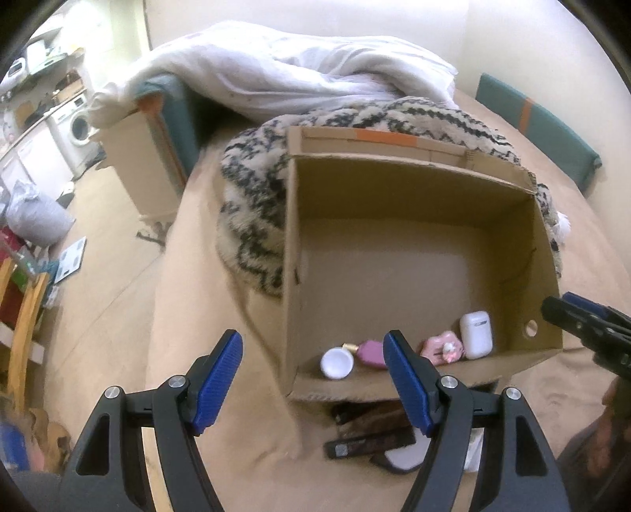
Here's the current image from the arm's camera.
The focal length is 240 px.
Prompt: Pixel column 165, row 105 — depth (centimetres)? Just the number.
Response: 31.0

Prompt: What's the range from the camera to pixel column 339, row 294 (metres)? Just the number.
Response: 0.262

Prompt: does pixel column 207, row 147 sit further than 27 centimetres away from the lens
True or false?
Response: true

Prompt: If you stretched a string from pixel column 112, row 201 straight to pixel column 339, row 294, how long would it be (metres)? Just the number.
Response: 1.667

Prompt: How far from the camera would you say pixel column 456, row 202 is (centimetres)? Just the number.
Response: 23.6

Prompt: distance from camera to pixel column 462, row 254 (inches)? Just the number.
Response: 10.9

